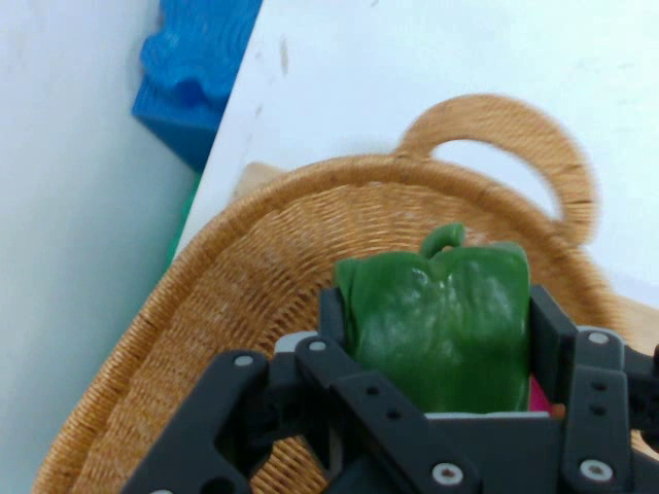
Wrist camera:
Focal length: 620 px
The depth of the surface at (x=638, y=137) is 42 centimetres.
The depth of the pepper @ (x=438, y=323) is 17 centimetres.
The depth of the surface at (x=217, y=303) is 39 centimetres.
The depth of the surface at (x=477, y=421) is 12 centimetres.
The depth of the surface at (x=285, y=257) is 40 centimetres.
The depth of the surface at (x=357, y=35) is 48 centimetres.
